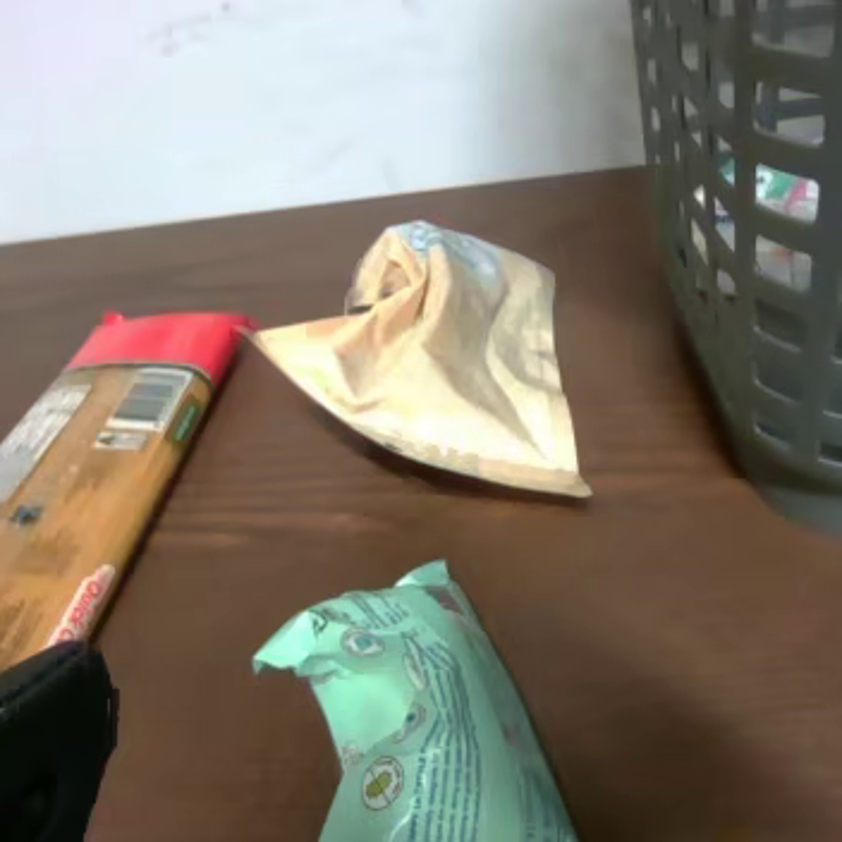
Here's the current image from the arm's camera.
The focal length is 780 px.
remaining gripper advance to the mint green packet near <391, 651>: 0.106 metres.
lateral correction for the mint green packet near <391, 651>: Left.
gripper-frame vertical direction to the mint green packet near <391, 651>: Down.
